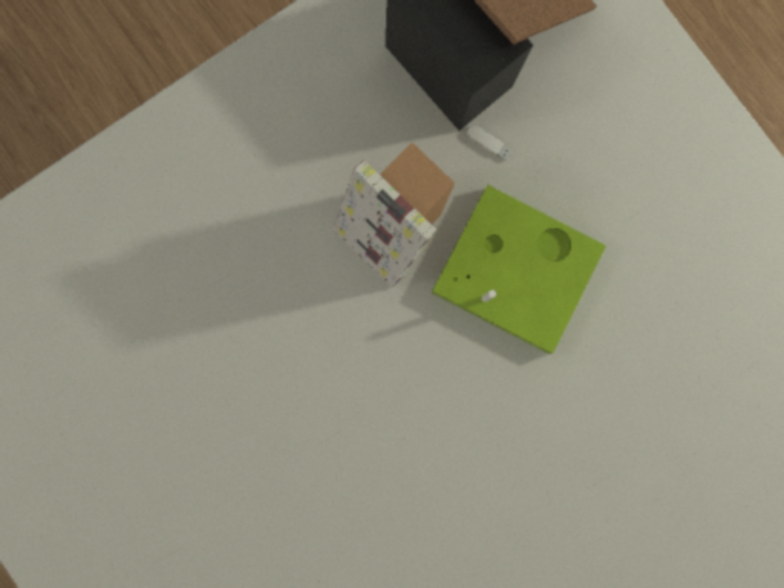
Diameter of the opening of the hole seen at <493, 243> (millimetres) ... 20
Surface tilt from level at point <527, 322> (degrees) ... 0
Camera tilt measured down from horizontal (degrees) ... 84
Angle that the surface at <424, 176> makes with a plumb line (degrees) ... 90
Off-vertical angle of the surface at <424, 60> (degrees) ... 0
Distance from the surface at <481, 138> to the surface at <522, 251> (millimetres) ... 130
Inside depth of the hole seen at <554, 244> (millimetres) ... 7
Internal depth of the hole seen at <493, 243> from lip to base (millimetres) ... 7
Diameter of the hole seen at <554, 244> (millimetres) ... 36
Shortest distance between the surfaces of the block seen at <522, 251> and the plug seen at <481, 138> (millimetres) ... 36
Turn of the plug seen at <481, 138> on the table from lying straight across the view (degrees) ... 34
